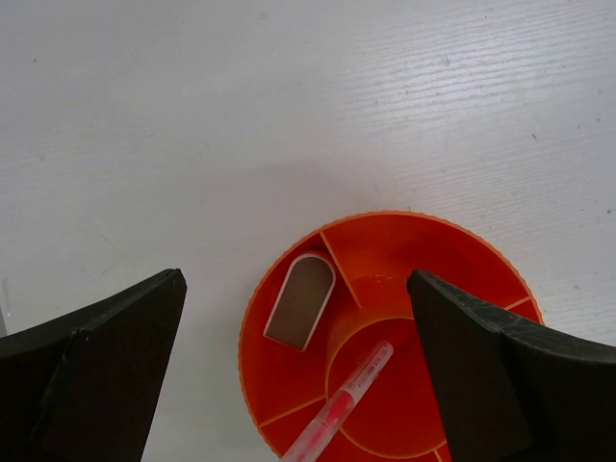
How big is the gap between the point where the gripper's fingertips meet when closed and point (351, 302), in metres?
0.05

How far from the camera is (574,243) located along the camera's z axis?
260 mm

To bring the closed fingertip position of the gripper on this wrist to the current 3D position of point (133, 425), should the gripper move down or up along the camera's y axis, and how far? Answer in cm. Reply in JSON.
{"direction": "down", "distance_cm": 3.8}

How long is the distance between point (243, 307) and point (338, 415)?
14.6cm

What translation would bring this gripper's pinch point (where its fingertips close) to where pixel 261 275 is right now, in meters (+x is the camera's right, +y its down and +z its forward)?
(-0.031, 0.013, 0.128)

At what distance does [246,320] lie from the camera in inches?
7.37

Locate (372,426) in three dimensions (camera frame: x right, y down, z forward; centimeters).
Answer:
(2.8, 8.6, 16.9)

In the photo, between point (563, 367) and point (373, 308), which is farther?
point (373, 308)

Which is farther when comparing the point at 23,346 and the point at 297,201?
the point at 297,201

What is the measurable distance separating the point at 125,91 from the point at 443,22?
9.13 inches

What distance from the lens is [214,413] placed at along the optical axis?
0.29 metres

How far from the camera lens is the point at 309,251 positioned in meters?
0.20

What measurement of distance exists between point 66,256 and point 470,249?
0.938 ft

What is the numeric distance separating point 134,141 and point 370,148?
173 millimetres

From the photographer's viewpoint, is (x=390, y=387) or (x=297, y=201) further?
(x=297, y=201)

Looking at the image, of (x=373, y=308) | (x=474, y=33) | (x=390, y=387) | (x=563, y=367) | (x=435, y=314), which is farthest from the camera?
(x=474, y=33)

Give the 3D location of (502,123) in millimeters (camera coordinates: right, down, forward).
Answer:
(133, -78, 258)

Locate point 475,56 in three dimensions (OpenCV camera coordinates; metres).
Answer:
(0.113, -0.124, 0.256)

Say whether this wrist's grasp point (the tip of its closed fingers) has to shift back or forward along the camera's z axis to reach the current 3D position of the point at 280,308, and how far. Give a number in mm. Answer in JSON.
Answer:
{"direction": "forward", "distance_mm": 60}

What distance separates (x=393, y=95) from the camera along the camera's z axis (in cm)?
26.2

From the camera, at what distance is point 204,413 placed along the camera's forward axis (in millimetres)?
288

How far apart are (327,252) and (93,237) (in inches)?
7.63

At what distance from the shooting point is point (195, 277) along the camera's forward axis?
28.1 centimetres

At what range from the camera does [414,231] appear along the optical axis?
0.19 metres

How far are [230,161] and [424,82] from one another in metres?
0.15

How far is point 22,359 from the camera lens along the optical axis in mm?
67

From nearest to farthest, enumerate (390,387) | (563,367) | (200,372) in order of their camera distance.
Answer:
(563,367) → (390,387) → (200,372)
